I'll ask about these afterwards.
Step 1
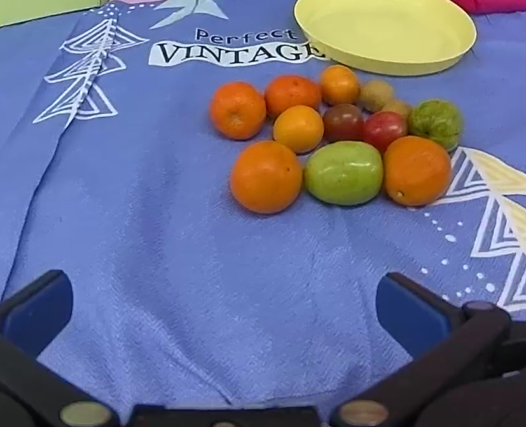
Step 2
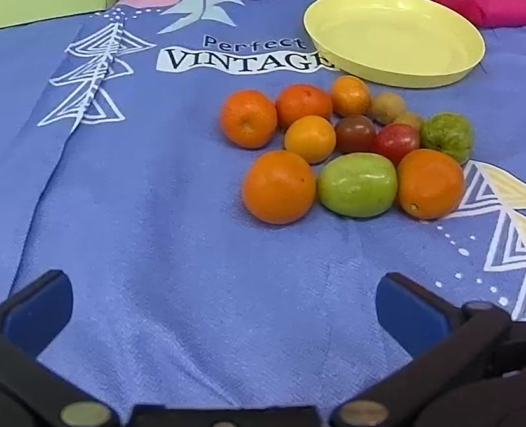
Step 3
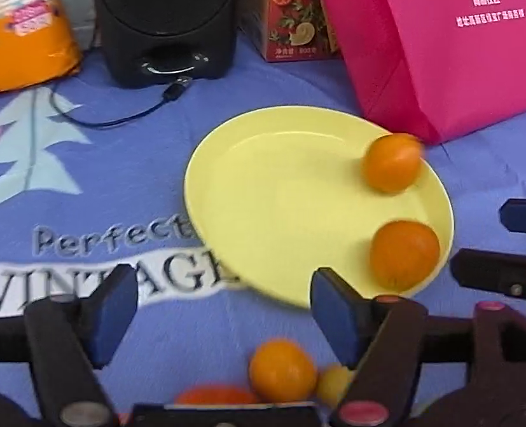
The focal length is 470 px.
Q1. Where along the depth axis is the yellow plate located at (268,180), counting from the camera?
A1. 34 cm.

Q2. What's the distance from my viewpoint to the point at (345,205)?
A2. 33 cm.

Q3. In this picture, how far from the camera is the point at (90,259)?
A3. 28 cm.

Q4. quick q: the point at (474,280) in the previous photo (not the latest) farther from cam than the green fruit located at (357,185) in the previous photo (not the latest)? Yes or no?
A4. No.

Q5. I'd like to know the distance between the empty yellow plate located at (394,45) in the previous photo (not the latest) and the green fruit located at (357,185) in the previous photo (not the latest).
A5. 24 cm.

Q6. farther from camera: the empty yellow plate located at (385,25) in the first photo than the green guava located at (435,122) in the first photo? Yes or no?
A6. Yes.

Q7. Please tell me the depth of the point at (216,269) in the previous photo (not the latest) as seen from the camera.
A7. 26 cm.

